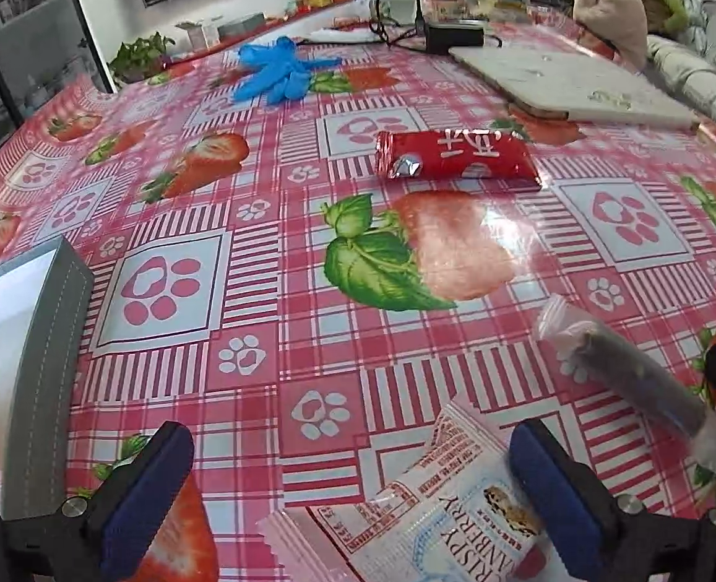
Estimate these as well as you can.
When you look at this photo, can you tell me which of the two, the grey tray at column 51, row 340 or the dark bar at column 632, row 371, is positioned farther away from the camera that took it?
The grey tray.

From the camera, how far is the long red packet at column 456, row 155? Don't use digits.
One hundred ninety millimetres.

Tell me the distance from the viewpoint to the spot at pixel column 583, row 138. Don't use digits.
Two hundred twenty-nine millimetres.

